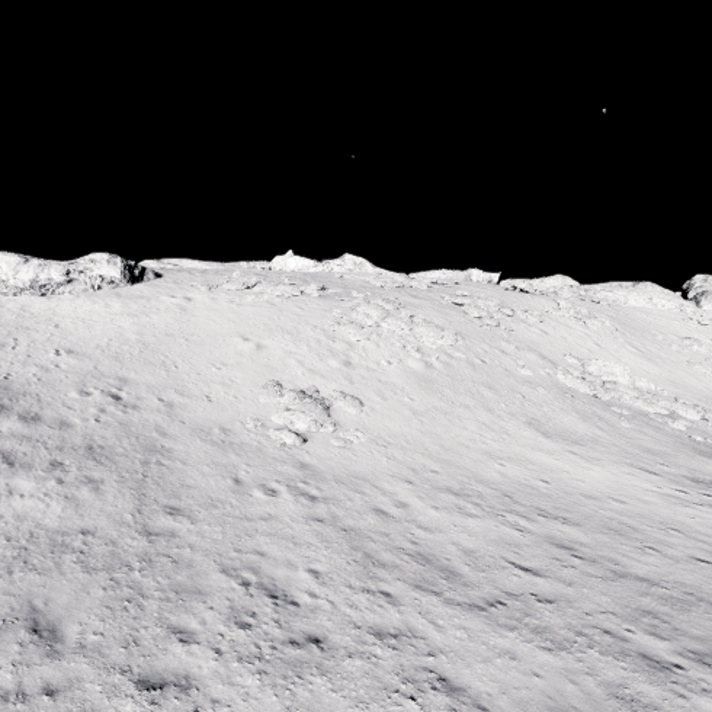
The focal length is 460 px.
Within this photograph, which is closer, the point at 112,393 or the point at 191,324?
the point at 112,393

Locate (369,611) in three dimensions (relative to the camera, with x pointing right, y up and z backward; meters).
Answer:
(0.27, -5.18, -9.27)

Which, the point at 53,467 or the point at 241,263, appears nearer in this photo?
the point at 53,467

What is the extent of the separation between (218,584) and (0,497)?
602 cm

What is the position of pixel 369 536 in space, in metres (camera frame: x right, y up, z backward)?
(0.35, -4.73, -11.99)

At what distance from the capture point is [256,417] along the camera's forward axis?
1762 cm

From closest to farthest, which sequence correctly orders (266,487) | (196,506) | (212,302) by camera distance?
(196,506) < (266,487) < (212,302)

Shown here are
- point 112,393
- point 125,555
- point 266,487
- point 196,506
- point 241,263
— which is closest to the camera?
point 125,555

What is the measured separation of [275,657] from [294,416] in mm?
10202

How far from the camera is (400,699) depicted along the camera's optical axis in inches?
290

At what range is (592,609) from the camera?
1039 cm

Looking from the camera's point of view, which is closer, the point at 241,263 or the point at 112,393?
the point at 112,393

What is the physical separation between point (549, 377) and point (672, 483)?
31.8 feet

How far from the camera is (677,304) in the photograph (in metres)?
55.5

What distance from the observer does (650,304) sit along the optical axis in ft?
183

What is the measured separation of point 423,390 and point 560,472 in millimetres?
7254

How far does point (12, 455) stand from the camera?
12.5 meters

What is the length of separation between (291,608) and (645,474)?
1634 cm

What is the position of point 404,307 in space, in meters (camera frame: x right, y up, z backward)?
(3.45, 3.45, -33.76)

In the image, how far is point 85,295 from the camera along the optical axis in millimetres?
29115

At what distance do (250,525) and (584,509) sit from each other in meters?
10.9

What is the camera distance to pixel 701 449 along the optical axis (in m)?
23.0

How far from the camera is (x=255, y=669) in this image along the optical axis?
7.47 meters
